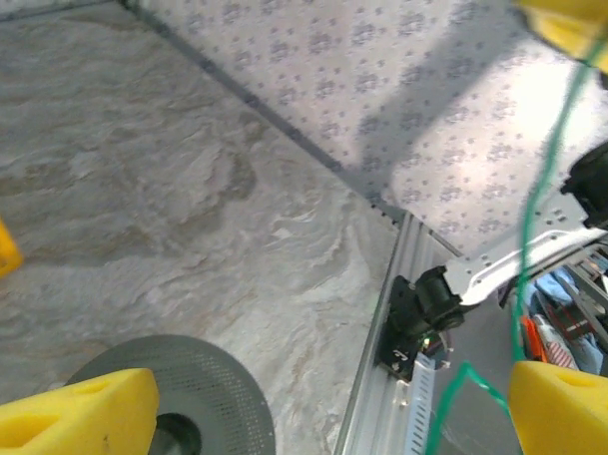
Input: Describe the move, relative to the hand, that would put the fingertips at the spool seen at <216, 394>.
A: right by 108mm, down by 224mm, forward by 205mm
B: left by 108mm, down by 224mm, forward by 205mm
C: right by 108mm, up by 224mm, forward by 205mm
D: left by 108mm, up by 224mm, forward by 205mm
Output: B
